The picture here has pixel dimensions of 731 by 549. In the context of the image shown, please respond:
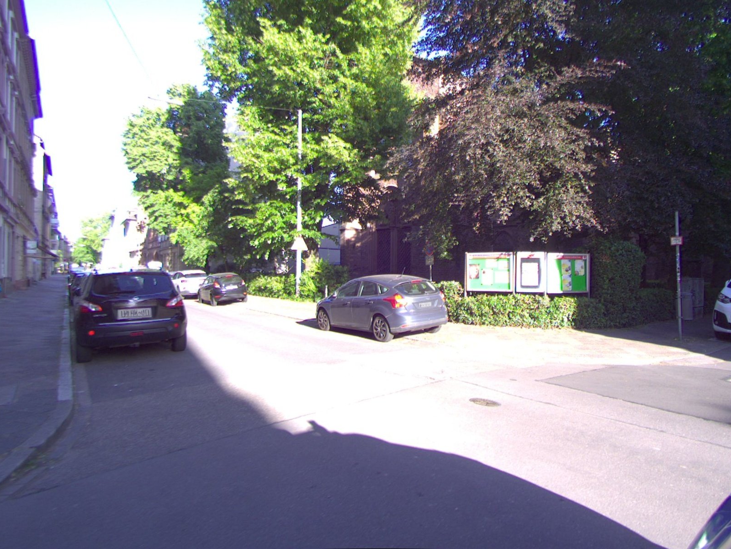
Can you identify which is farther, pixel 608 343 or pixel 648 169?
pixel 648 169

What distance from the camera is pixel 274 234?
2284cm

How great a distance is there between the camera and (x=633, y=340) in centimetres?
999

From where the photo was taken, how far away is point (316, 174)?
71.2 feet

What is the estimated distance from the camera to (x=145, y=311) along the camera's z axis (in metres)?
8.02

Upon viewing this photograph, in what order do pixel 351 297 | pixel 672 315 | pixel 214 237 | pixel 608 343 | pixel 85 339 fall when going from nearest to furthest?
pixel 85 339, pixel 608 343, pixel 351 297, pixel 672 315, pixel 214 237

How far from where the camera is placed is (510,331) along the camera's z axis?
439 inches

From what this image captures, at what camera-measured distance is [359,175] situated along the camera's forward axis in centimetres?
2008

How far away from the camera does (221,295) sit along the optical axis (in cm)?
2130

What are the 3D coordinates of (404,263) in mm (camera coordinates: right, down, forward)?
(3136, -843, 36242)

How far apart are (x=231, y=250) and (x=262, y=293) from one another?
33.2ft

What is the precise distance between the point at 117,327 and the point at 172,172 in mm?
36807

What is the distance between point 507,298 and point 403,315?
12.5 feet

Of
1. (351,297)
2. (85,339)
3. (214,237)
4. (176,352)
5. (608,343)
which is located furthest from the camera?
(214,237)

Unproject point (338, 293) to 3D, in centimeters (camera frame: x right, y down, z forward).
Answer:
(-72, 49, 1224)

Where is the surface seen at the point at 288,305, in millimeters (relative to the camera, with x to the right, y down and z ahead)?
(-3475, 1348, 20499)

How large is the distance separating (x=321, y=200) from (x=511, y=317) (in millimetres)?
12245

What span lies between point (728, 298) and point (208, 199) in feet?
95.1

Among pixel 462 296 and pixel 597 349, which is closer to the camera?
pixel 597 349

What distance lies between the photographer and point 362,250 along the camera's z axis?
39.6 meters

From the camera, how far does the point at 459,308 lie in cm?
1302

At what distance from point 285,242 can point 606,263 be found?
16159 mm

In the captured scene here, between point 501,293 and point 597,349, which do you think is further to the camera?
point 501,293
